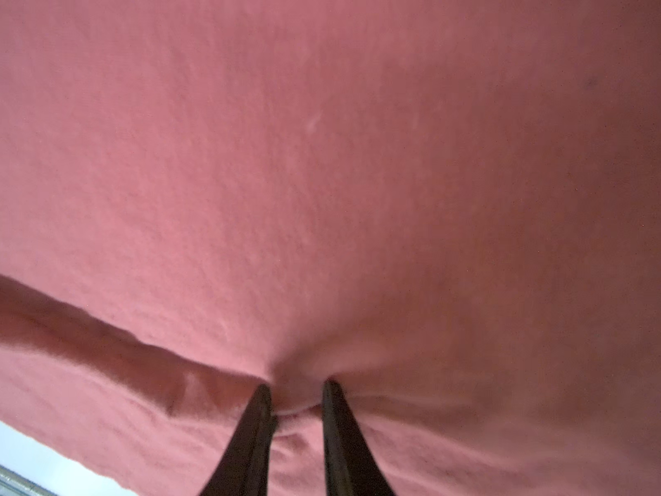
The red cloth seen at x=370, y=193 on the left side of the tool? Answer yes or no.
no

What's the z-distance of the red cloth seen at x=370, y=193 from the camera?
63 millimeters

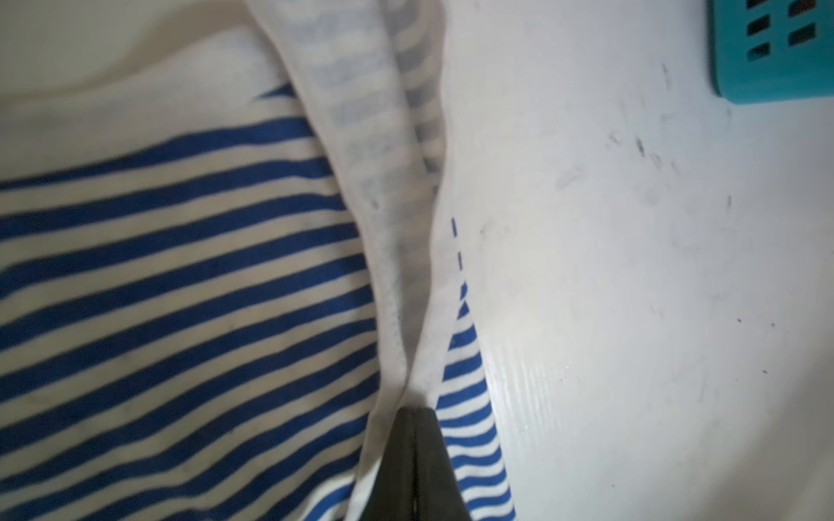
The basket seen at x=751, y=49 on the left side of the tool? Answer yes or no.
no

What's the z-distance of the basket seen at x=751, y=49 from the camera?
141 millimeters

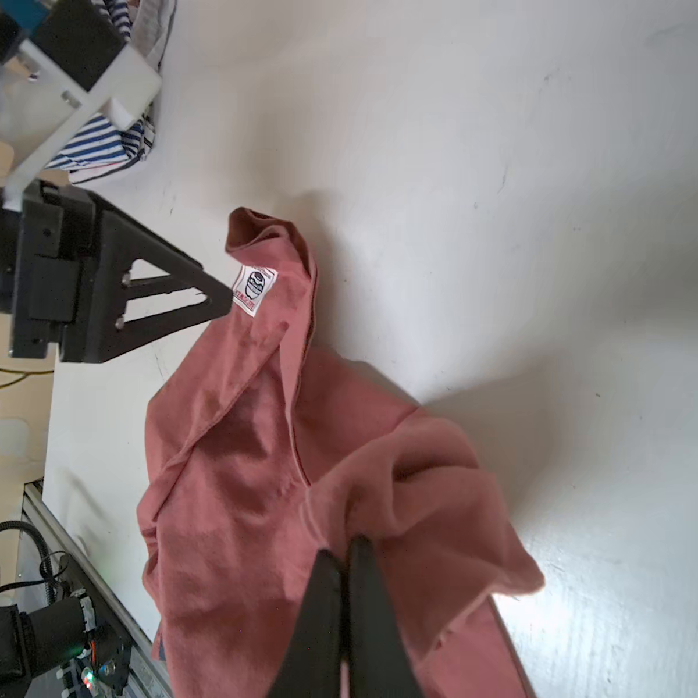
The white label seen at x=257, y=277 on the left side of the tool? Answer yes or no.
yes

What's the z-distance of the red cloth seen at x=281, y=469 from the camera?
278 millimeters

